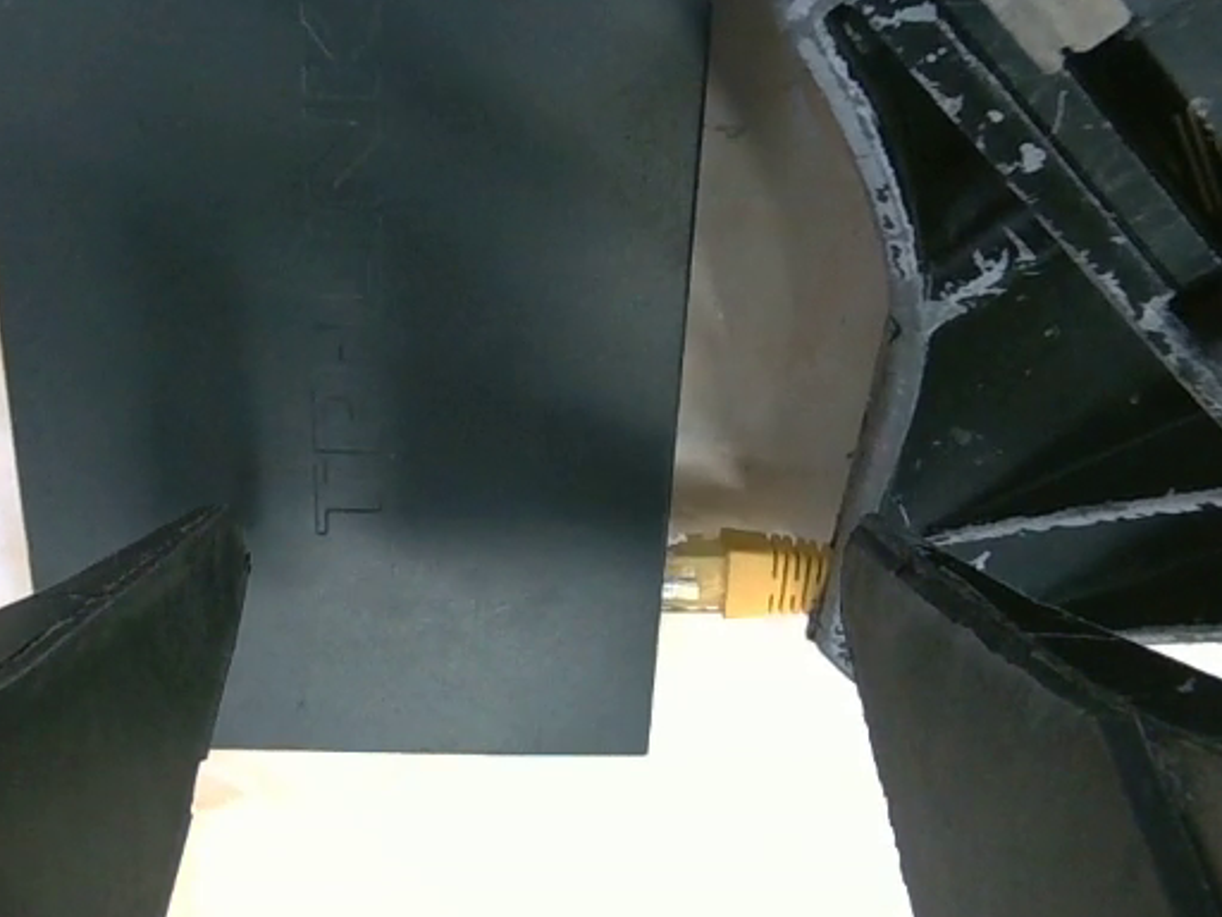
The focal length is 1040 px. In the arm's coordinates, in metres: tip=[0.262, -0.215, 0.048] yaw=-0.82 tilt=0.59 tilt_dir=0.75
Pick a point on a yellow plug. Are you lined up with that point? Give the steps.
Yellow plug: at (736, 574)
Spot straight below the gripper: (532, 508)
Error right in the image ≈ 0.035 m
Error up in the image ≈ -0.016 m
Image right, in the arm's axes = (cos(yaw), sin(yaw)) = (cos(-0.82), sin(-0.82)) = (0.682, -0.731)
Image up, in the arm's axes = (-sin(yaw), cos(yaw)) = (0.731, 0.682)
Move = error right * image right + error up * image up = 0.035 * (0.682, -0.731) + (-0.016) * (0.731, 0.682) = (0.012, -0.036) m
New position = tip + move = (0.262, -0.215) + (0.012, -0.036) = (0.274, -0.251) m
Length of the move = sqrt(0.012^2 + (-0.036)^2) = 0.038 m
Lined up (within 0.02 m)? 0.038 >= 0.02, so no
